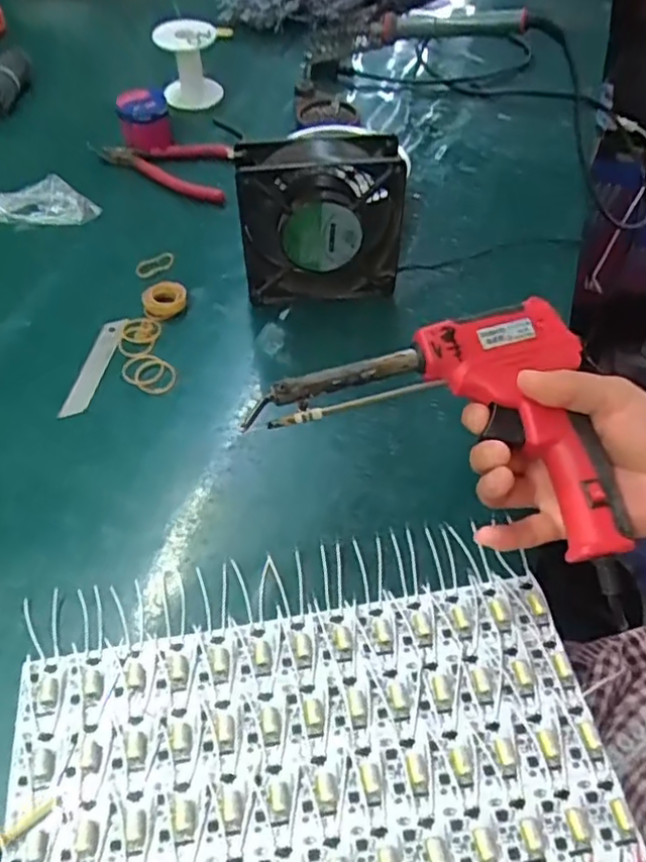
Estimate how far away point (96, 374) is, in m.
0.496
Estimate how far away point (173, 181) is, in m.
0.638
